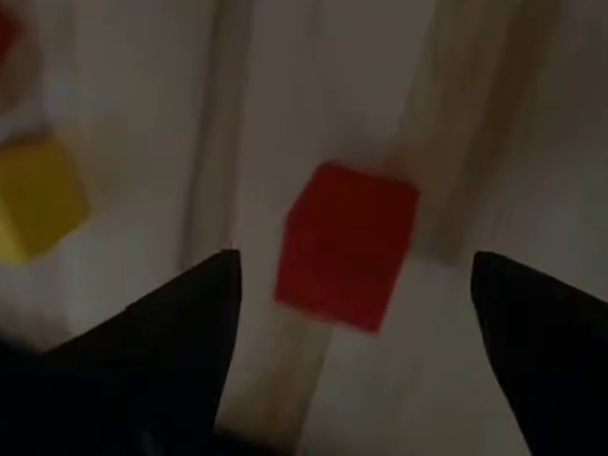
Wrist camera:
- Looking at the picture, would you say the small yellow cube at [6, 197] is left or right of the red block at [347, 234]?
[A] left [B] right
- A
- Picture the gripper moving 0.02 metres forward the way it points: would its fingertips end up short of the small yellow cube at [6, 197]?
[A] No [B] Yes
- B
